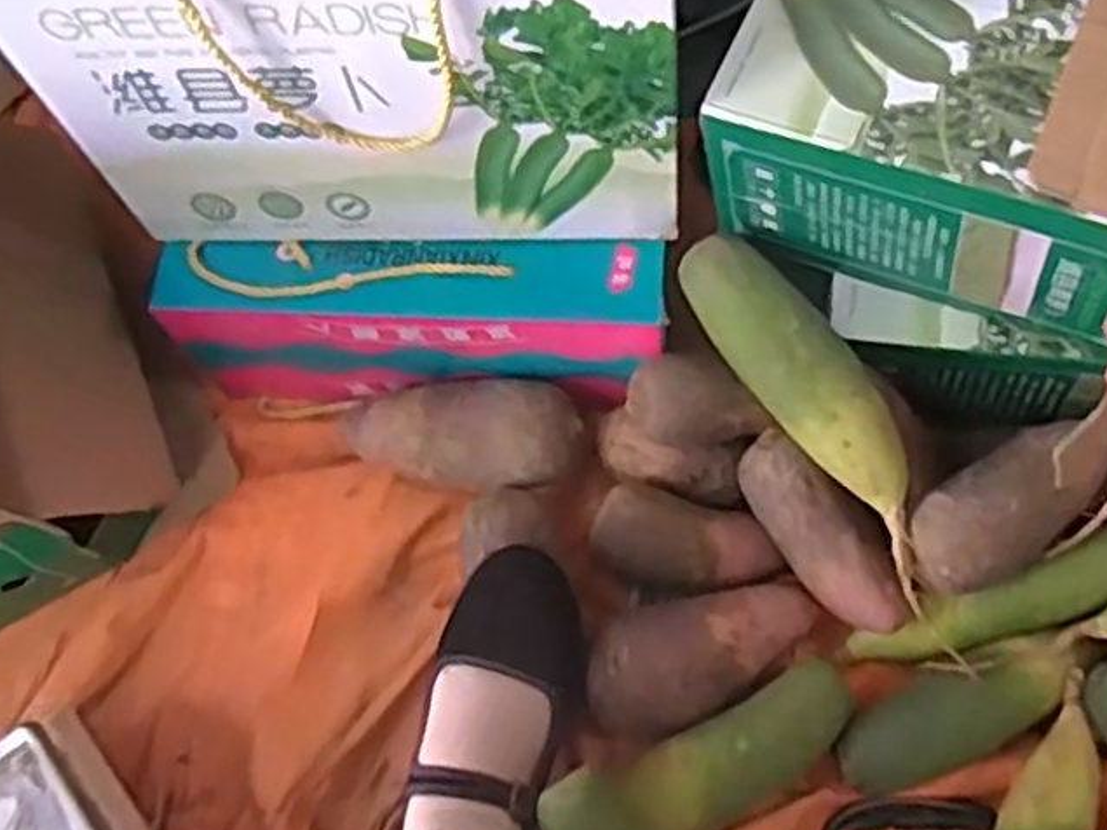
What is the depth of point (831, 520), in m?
0.66
